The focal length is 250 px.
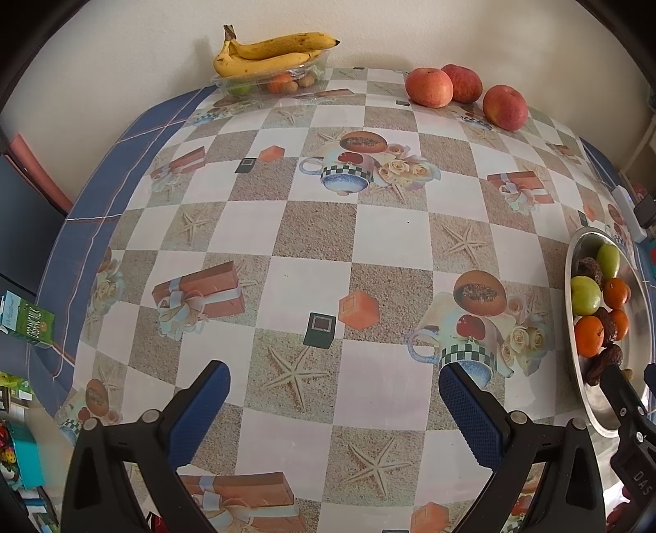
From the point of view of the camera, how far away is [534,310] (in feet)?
0.57

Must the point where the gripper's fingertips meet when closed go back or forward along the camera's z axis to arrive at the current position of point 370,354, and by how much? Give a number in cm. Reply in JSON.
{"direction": "forward", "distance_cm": 4.2}

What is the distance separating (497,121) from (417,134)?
16.5 centimetres

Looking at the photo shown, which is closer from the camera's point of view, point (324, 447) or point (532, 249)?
point (324, 447)

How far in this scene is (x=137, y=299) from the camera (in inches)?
7.85

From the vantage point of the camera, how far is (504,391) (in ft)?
0.50

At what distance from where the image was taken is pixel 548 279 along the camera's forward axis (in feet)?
0.60

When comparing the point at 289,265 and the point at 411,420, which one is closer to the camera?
the point at 411,420

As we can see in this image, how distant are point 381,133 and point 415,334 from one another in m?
0.23

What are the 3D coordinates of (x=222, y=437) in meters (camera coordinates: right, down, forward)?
(-0.083, 0.113, 0.154)

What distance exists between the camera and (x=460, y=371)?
93 mm

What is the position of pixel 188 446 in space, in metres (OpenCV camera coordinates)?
(-0.049, 0.054, 0.063)

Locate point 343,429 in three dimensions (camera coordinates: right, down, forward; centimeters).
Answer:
(0.8, 9.7, 15.5)

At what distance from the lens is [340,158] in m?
0.24

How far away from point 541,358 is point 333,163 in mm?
277

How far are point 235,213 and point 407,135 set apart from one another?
21.6 centimetres

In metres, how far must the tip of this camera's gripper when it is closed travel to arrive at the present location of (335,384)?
0.05

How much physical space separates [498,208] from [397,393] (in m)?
0.21

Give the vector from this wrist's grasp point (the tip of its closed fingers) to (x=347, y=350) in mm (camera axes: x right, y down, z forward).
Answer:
(11, 9, 44)

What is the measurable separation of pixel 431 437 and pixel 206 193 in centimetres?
31.2

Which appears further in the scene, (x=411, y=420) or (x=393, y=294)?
(x=393, y=294)

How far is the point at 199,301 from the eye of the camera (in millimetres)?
195

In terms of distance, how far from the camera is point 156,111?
382 mm

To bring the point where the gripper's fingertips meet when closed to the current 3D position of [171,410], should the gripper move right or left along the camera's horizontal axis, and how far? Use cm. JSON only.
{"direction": "left", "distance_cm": 5.4}

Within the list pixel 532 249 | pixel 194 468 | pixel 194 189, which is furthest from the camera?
pixel 194 189

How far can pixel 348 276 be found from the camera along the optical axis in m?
0.20

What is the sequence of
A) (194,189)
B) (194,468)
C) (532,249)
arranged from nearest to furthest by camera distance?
(194,468) < (532,249) < (194,189)
